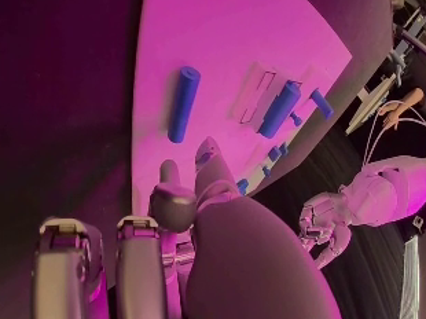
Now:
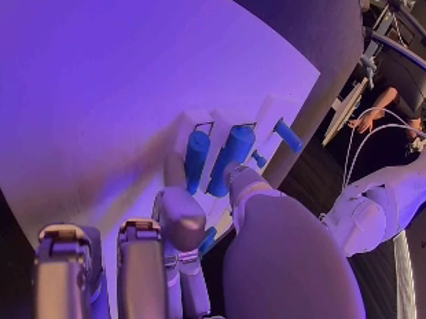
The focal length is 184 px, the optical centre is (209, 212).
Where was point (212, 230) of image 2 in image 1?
[243, 182]
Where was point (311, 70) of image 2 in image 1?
[345, 53]
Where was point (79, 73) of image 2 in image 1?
[210, 8]
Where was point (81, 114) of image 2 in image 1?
[202, 36]
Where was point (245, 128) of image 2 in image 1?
[294, 85]
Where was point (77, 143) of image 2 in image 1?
[192, 56]
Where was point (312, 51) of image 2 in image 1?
[347, 37]
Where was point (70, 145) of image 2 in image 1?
[188, 55]
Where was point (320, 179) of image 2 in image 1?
[340, 166]
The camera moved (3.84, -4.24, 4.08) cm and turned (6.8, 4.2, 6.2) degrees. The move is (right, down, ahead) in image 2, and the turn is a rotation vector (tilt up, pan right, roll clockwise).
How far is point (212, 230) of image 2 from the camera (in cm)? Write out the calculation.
Match in image 1: (243, 182)
Lens distortion: too large to triangulate
Depth: about 36.4 cm
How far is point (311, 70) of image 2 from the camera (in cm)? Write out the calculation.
Match in image 1: (345, 53)
Lens distortion: too large to triangulate
Depth: about 21.9 cm
